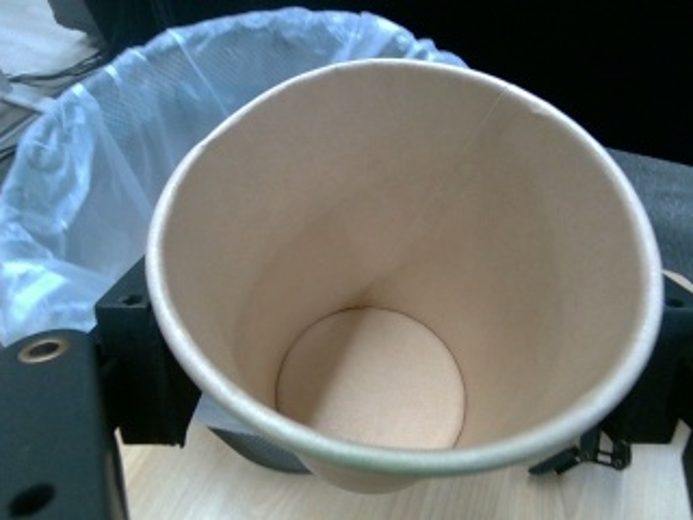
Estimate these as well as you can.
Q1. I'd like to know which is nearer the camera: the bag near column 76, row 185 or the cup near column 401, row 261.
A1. In the depth comparison of the bag near column 76, row 185 and the cup near column 401, row 261, the closer one is the cup.

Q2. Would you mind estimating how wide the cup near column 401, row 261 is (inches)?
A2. Edge to edge, the cup near column 401, row 261 spans 3 in.

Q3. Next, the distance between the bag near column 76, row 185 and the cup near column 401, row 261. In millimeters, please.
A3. In the real scene, the bag near column 76, row 185 and the cup near column 401, row 261 are separated by 187 mm, point to point.

